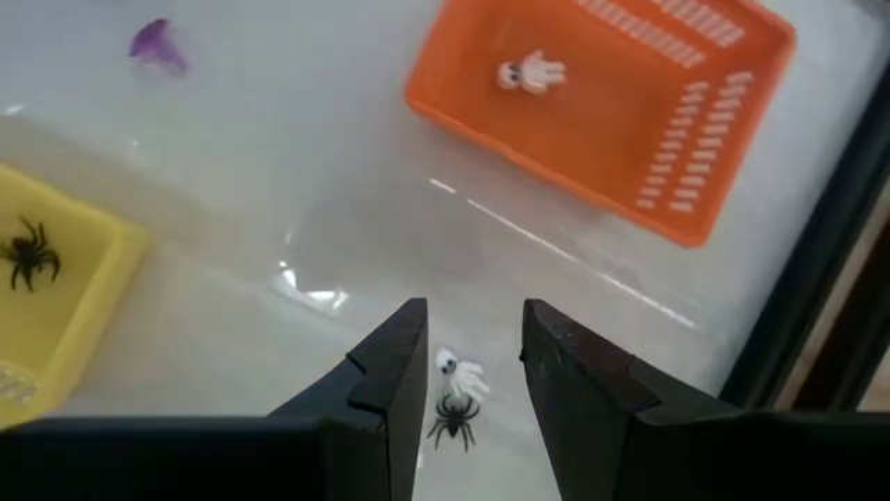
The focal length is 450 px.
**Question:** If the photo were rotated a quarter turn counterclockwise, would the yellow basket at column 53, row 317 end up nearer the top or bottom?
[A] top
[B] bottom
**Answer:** B

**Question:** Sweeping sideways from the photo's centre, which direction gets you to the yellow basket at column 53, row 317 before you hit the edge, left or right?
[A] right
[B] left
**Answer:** B

